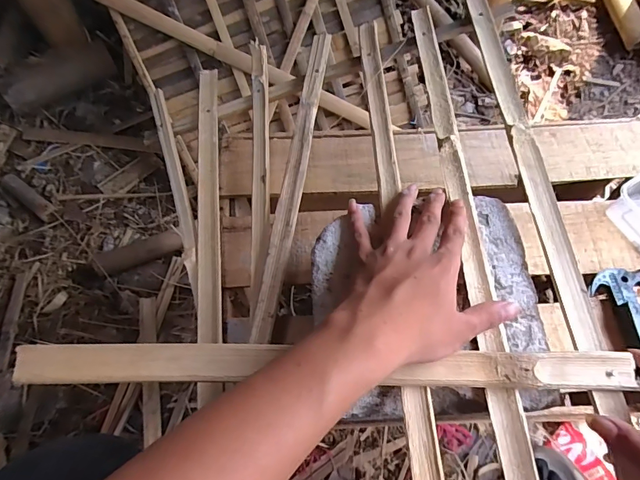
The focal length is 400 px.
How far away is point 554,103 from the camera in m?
1.030

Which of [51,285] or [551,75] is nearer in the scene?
[51,285]

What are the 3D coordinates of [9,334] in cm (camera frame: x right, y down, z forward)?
(-56.5, 17.1, 72.3)

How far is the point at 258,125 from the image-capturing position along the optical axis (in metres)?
0.501

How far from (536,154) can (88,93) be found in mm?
1066

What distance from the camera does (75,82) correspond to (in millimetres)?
1020

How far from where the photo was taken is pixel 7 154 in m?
0.973

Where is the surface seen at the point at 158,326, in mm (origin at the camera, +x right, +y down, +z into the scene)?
(-306, 165, 757)

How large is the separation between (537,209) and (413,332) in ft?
0.609

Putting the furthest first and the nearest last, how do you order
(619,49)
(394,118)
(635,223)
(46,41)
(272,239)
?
(619,49), (46,41), (394,118), (635,223), (272,239)

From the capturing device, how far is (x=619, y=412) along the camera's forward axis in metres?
0.288

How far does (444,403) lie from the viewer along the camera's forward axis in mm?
313

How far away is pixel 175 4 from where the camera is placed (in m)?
0.759

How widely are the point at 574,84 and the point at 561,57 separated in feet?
0.285

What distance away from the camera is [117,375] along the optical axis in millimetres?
283

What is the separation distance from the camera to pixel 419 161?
1.695 feet

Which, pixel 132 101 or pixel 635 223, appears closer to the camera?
pixel 635 223

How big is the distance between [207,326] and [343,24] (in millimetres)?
635

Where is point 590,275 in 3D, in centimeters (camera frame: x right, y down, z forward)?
(30.8, 4.0, 45.3)

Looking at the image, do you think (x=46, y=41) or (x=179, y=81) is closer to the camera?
(x=179, y=81)

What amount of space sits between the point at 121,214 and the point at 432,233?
78.3 cm

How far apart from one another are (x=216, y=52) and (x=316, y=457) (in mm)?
749

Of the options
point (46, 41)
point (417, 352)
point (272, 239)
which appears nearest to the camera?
point (417, 352)
